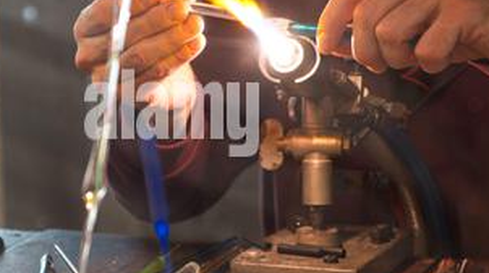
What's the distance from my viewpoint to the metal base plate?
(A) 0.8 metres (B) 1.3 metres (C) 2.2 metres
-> B
